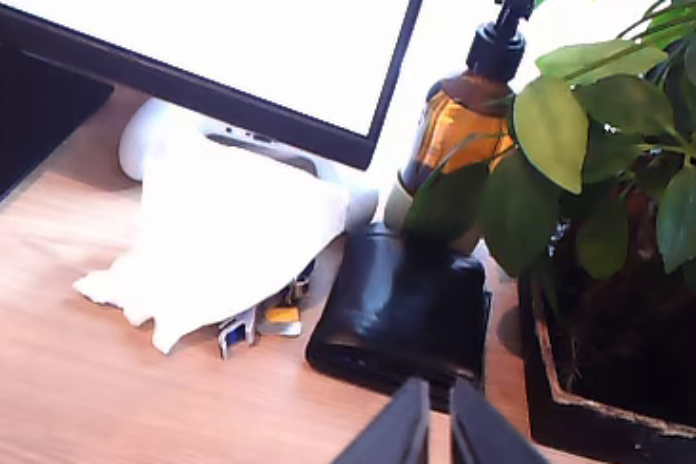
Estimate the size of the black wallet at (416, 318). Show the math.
Actual span ≈ 8.8 cm
Edges: (332, 291), (483, 341)
Span in the image = √((483 - 332)² + (341 - 291)²) = 159 px
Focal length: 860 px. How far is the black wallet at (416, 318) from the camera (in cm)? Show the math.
Distance = focal length × actual span / span in the image = 860 × 8.8 / 159 = 47.6 cm
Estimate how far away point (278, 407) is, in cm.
43.0
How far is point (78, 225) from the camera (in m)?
0.487
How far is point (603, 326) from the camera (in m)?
0.510
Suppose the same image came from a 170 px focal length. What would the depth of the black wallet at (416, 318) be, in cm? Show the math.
Distance = focal length × actual span / span in the image = 170 × 8.8 / 159 = 9.4 cm
